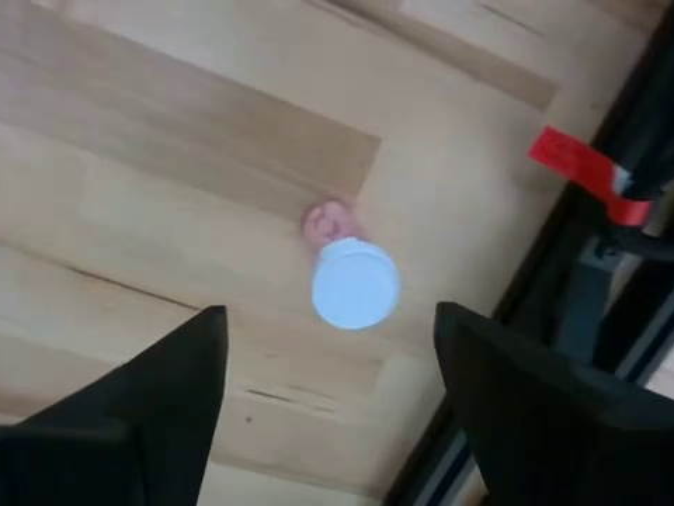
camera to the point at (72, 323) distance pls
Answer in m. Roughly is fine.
0.20 metres
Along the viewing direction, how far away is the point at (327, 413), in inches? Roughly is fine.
9 inches
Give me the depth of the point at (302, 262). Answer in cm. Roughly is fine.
20 centimetres
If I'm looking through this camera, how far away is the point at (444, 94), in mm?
179 millimetres
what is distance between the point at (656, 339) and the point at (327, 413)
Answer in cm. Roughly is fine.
15 centimetres
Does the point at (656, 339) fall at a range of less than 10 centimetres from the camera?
No
